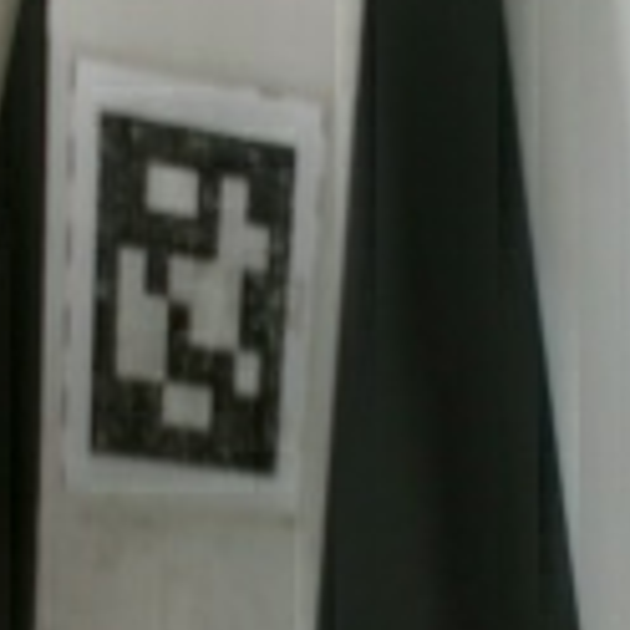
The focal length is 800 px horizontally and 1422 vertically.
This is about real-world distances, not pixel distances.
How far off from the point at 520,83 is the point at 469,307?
0.063 feet

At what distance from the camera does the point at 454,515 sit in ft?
0.408

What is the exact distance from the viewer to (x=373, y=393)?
0.393 feet

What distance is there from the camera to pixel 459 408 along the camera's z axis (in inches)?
4.82

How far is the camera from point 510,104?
11.9 cm

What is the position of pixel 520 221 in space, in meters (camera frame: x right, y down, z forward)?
(0.030, -0.008, 0.121)

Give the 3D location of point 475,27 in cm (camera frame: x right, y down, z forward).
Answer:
(2.2, -2.3, 11.6)

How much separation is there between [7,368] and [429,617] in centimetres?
6.7

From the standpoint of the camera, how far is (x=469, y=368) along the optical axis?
0.400 feet

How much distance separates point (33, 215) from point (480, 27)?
0.210 feet

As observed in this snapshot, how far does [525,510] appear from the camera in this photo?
4.97 inches

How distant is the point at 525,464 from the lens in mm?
125

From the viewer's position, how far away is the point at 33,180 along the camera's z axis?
10.7cm

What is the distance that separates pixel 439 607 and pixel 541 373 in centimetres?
2.5

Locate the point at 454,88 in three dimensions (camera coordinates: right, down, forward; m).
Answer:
(0.020, -0.018, 0.117)

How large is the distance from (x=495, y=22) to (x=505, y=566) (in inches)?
1.83

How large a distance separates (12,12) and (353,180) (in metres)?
0.048

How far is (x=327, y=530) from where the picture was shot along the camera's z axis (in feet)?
0.397
